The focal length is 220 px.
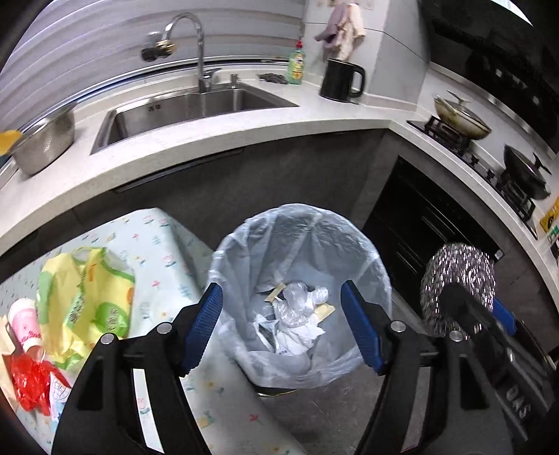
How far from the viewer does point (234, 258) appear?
29.6 cm

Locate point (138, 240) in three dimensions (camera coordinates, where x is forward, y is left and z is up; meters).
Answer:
(0.273, 0.213, -0.020)

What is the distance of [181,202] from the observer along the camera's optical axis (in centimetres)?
44.7

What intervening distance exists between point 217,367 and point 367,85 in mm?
980

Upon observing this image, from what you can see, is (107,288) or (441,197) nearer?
(107,288)

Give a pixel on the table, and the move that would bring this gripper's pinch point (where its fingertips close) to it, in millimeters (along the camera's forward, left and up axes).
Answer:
[157,238], offset (150, 180, 18)

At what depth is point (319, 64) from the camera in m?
0.819

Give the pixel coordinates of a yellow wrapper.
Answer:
(87,298)

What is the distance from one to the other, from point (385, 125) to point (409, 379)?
0.846m

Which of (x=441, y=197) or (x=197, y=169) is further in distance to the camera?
(x=441, y=197)

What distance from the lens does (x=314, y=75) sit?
0.866 m

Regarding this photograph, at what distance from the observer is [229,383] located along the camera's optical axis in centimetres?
17.1

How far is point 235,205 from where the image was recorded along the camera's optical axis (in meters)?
0.563

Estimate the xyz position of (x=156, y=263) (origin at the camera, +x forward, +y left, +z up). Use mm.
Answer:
(253, 167, -48)

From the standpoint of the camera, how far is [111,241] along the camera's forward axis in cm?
26.3

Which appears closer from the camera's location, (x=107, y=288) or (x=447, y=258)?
(x=447, y=258)

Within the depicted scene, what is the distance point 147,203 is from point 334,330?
462 millimetres

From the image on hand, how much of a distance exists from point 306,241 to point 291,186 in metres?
0.310

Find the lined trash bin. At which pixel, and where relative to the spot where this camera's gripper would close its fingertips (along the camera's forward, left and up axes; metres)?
(300, 280), offset (0.313, -0.044, -0.077)

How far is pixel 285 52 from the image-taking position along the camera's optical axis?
2.787 ft
